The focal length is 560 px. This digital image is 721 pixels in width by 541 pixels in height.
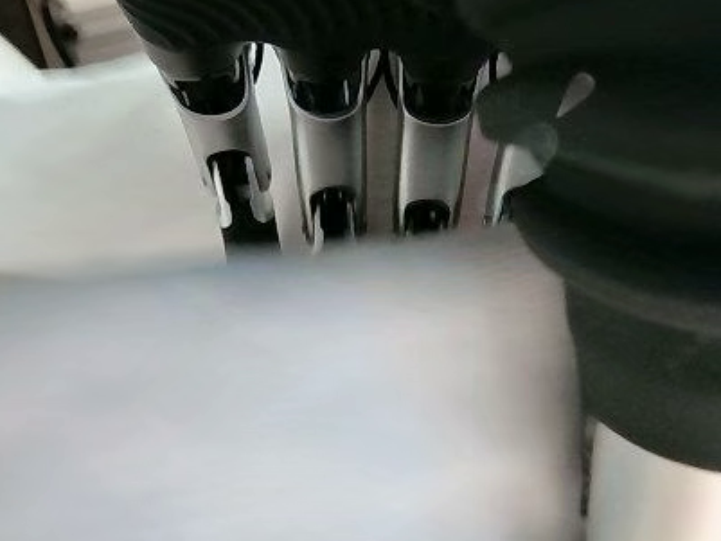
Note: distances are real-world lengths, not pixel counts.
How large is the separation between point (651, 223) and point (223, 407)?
6.8cm

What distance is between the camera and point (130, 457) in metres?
0.091

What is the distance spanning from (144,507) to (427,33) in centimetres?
8.3

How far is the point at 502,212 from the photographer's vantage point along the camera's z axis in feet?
0.434

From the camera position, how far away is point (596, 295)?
63mm

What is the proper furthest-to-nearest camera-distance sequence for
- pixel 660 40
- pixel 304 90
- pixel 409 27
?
pixel 304 90, pixel 409 27, pixel 660 40

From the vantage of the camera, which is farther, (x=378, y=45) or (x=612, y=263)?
(x=378, y=45)

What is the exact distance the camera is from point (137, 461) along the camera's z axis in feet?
0.300

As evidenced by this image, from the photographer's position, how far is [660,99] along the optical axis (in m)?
0.050

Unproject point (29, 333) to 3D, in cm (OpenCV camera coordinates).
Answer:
(-5.5, 1.1, 9.4)

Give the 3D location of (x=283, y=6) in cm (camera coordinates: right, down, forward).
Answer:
(-0.9, -3.1, 7.2)

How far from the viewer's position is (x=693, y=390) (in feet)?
0.205

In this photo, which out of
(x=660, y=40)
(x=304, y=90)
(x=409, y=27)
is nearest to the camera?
(x=660, y=40)

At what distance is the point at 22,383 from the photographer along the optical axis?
93 mm

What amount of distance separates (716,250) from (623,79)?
18 millimetres

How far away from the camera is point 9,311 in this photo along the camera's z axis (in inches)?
3.80

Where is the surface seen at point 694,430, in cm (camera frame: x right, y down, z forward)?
(4.0, 1.9, 6.4)

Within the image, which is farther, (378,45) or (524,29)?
(378,45)

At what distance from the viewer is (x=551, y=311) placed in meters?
0.089

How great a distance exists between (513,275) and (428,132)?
0.046 meters

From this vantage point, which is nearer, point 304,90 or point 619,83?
point 619,83
